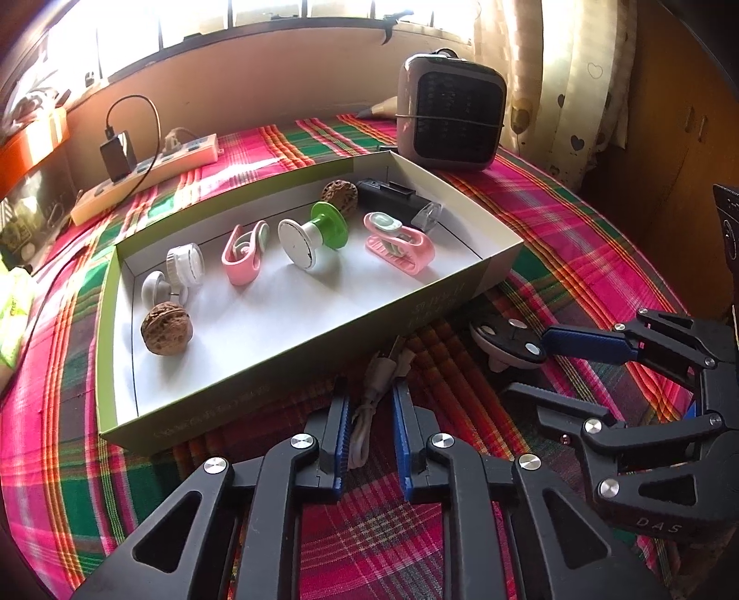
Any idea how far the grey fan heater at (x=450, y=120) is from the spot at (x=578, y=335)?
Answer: about 23.1 centimeters
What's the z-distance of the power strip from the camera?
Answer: about 26.5 centimeters
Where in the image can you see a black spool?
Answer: I can't tell, because I don't see any black spool.
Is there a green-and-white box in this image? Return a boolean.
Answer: true
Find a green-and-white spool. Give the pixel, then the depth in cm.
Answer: (x=313, y=231), 15.6 centimeters
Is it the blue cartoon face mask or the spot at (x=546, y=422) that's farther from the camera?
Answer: The camera can't see the blue cartoon face mask from here.
